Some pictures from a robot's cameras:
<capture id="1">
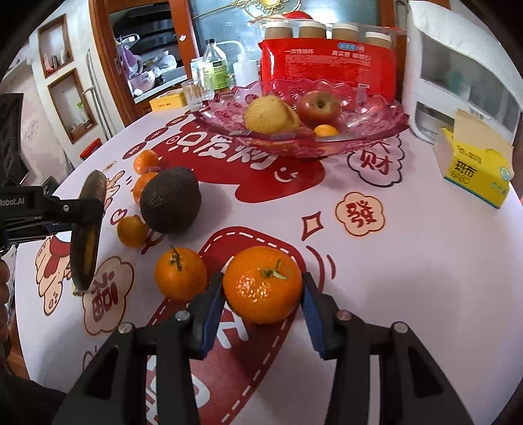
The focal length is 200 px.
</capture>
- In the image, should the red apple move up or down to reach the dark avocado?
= down
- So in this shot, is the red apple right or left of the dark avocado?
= right
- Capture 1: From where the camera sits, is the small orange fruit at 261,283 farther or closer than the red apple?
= closer
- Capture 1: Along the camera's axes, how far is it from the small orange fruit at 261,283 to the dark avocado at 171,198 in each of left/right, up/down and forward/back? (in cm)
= left by 7.3; up by 5.0; forward by 5.4
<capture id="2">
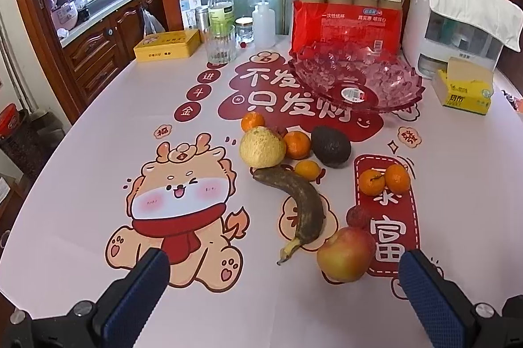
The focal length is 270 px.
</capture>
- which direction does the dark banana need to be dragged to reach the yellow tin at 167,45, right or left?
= left
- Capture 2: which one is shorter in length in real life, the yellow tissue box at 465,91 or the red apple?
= red apple
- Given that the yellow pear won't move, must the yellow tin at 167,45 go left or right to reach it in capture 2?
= right
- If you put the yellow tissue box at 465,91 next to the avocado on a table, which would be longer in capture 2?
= yellow tissue box
